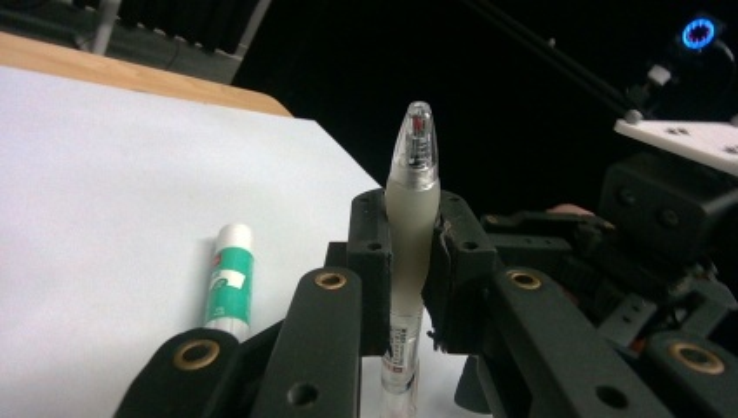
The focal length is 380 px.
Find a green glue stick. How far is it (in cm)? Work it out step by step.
Pixel: (228, 295)
Edges: (211, 281), (251, 283)
Size in pixels = sqrt((251 - 211)^2 + (283 - 281)^2) = 40 px
Actual size: about 2.3 cm
Distance = focal length * actual size / size in pixels = 380 * 2.3 / 40 = 21.8 cm
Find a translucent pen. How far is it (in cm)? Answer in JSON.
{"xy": [413, 187], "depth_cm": 8.6}
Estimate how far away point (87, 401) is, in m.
0.159
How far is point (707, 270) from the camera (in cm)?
15.9
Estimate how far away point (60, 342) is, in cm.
16.9
